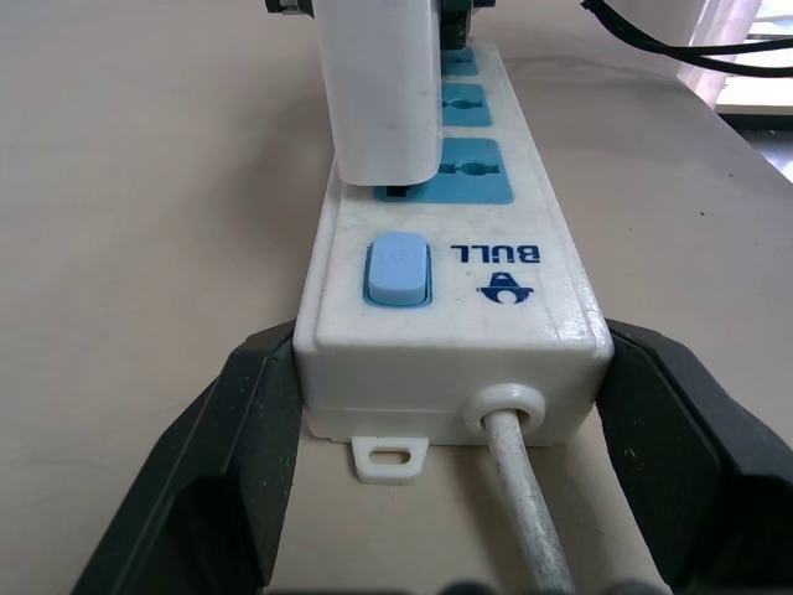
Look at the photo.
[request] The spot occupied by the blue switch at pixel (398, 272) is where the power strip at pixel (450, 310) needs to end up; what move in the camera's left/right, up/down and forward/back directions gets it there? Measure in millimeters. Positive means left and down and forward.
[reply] [10, -7, 1]
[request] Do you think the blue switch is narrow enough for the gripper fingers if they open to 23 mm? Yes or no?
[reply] yes
